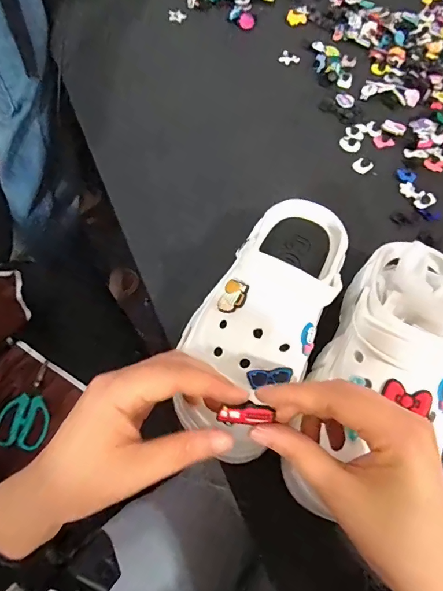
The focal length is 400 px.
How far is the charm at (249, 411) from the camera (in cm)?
23.2
